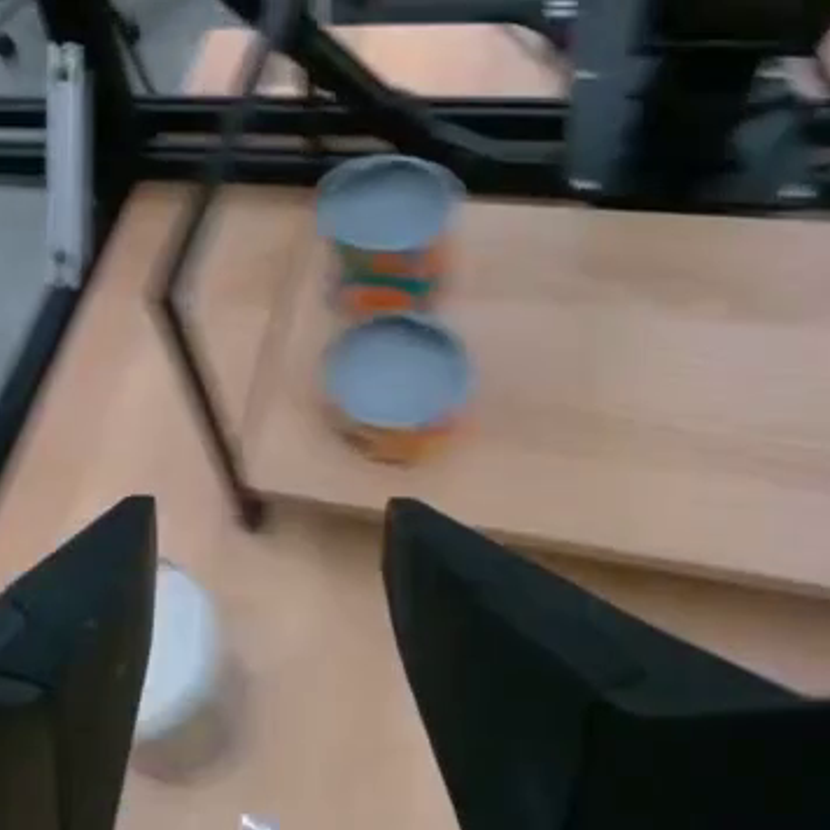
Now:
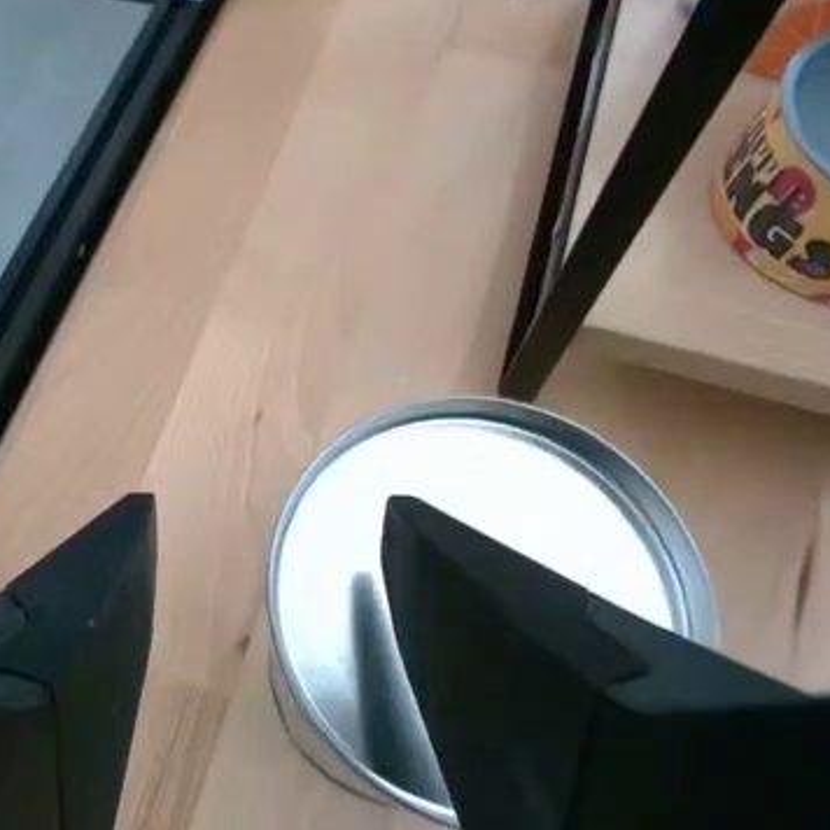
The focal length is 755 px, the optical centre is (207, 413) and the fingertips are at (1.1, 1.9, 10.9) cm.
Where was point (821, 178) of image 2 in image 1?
[336, 406]
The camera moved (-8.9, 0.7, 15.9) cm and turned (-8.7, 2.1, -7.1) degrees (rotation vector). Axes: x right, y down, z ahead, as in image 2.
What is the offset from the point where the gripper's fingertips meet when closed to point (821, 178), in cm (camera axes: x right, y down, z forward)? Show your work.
Match in image 1: (336, 406)
Lens distortion: small
Corrected for the turn = (336, 406) rotated by (8.7, -2.1, 7.1) degrees = (316, 305)
Parallax in x = 316 - 821 = -505 px
Pixels from centre = 316 - 207 = 109 px
Depth = (focal length * move right - pixels from centre * move ahead) / parallax = (755 * (-8.9) - 109 * 15.9) / (-505) = (-6719.5 - 1733.1) / (-505) = -8452.6 / (-505) = 16.7 cm
Right of the camera ≈ 13.8 cm
Down from the camera ≈ -5.3 cm
From the fingertips = (right, down, depth) - fingertips = (13.8, -5.3, 16.7) - (1.1, 1.9, 10.9) = (12.7, -7.2, 5.8) cm
Between the fingers? no
